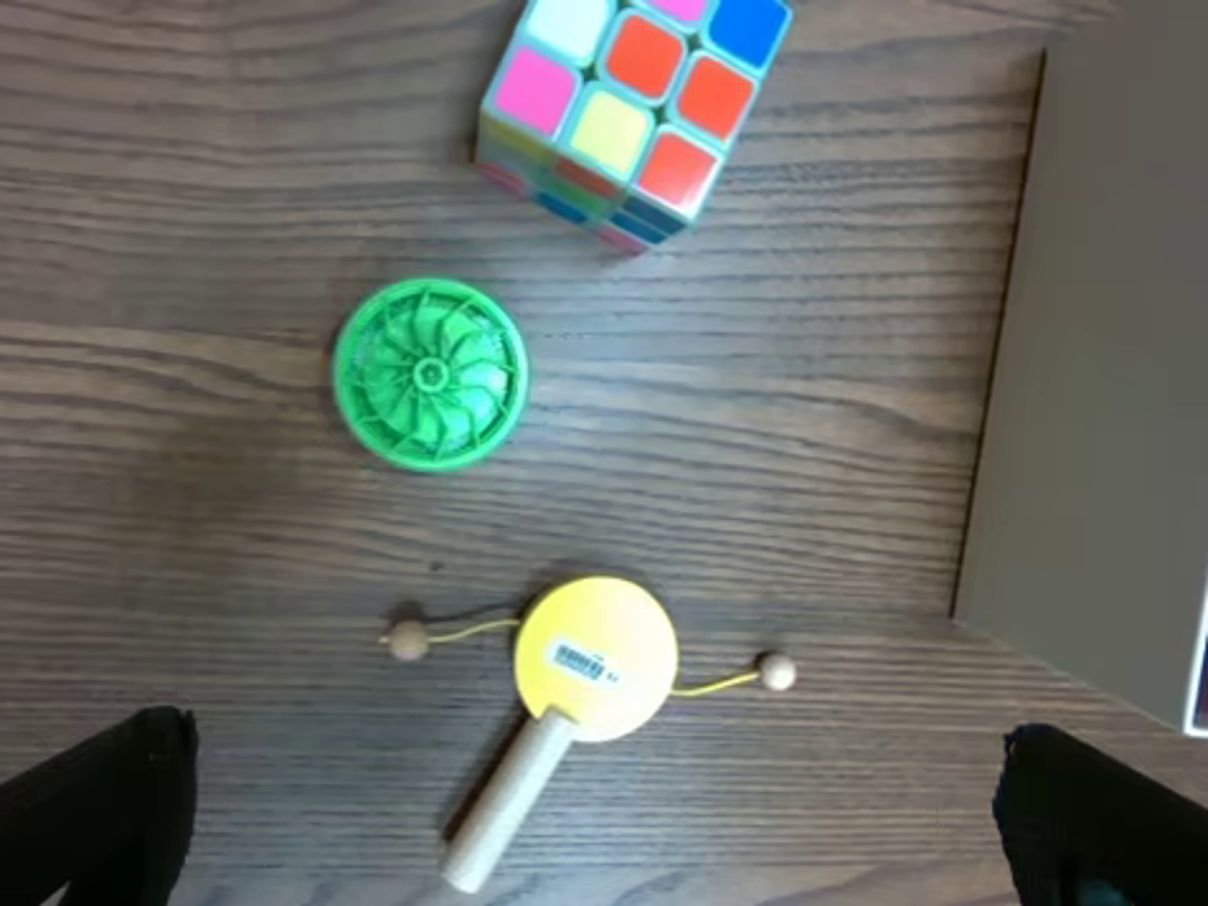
<question>I need the width of the green ribbed disc.
A. 2.7 centimeters
B. 5.1 centimeters</question>
<answer>B</answer>
